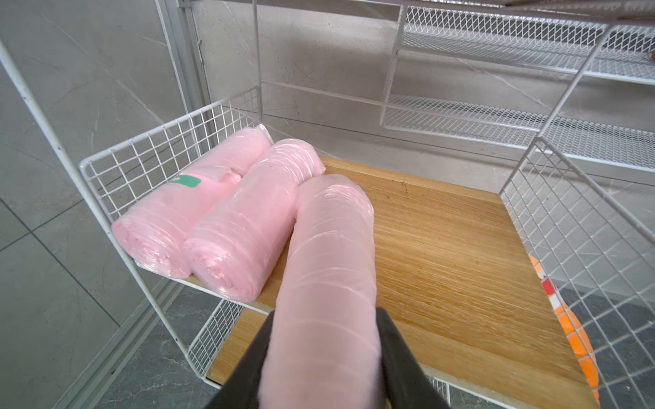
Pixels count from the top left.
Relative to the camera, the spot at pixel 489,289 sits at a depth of 16cm.
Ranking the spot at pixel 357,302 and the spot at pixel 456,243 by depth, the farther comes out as the spot at pixel 456,243.
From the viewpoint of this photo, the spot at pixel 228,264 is 13cm away.
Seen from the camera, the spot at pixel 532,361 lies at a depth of 13cm.
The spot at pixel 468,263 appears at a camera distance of 18cm.
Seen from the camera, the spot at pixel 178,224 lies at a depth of 14cm.
